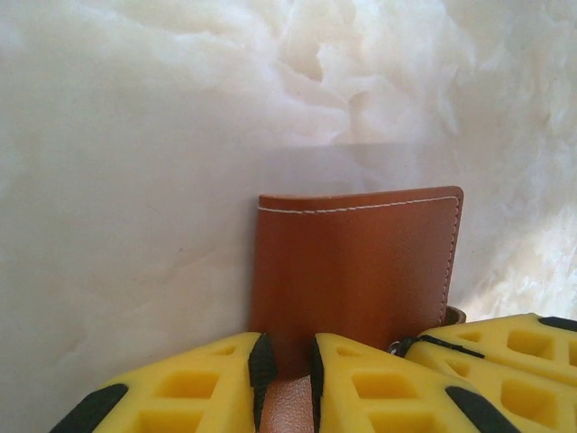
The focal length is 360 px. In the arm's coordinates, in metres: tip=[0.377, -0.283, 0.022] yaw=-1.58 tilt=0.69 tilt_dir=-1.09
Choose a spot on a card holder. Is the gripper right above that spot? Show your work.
Card holder: at (356, 262)
Where the gripper would land: (285, 349)
Gap right in the image ≈ 0.019 m
Gap up in the image ≈ 0.022 m
Image right, in the arm's axes = (cos(yaw), sin(yaw)) = (cos(-1.58), sin(-1.58)) = (-0.009, -1.000)
Image up, in the arm's axes = (-sin(yaw), cos(yaw)) = (1.000, -0.009)
Move = gap right × image right + gap up × image up = 0.019 × (-0.009, -1.000) + 0.022 × (1.000, -0.009) = (0.022, -0.019) m
New position = tip + move = (0.377, -0.283) + (0.022, -0.019) = (0.399, -0.302) m
Distance to move = √(0.022² + (-0.019)²) = 0.029 m
Lined up (within 0.02 m)? 0.029 ≥ 0.02, so no
